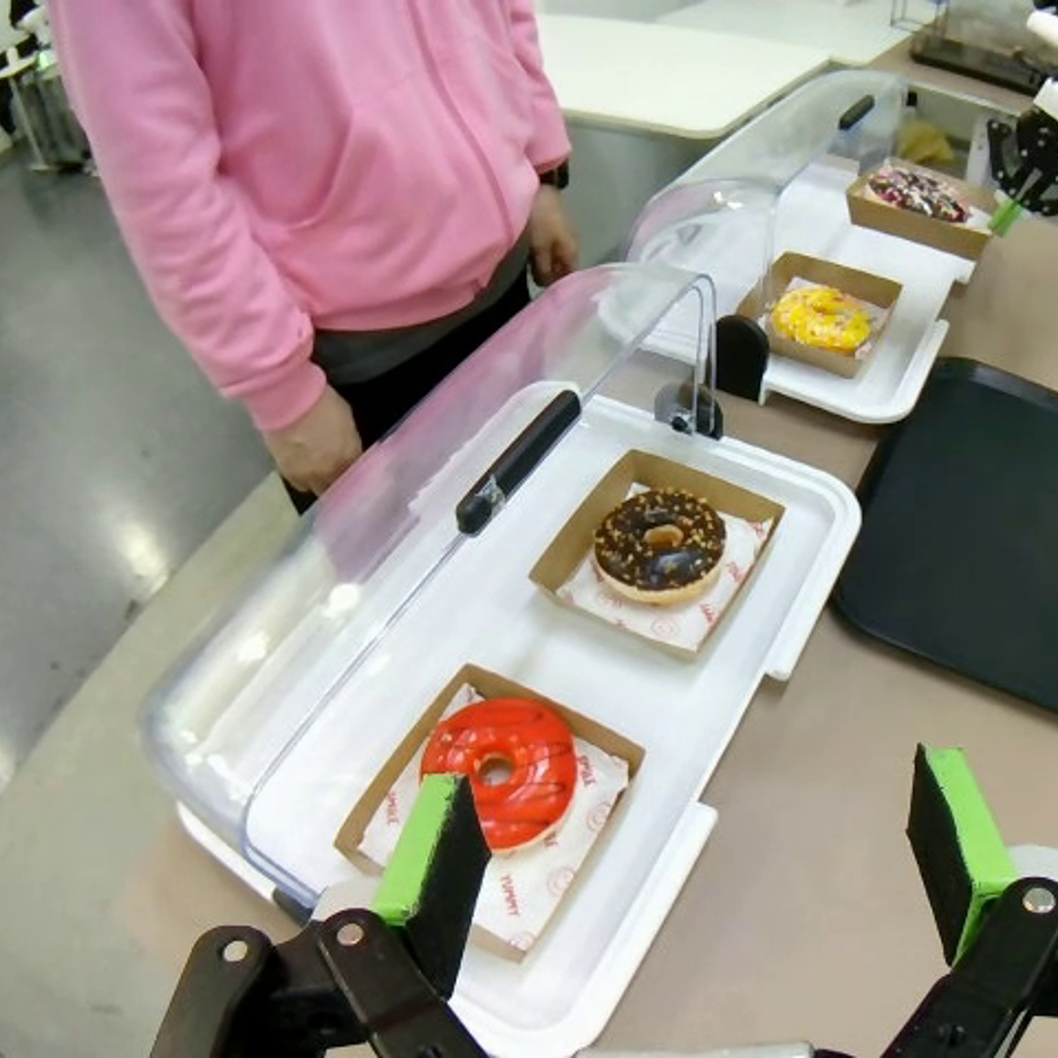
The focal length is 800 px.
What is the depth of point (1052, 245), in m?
0.90
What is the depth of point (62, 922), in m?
1.07
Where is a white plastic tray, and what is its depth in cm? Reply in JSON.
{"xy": [814, 225], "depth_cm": 88.3}
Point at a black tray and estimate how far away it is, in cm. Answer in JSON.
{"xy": [1006, 563], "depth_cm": 58.0}
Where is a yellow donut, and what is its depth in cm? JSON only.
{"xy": [818, 318], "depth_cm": 71.8}
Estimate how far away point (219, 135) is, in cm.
48.3
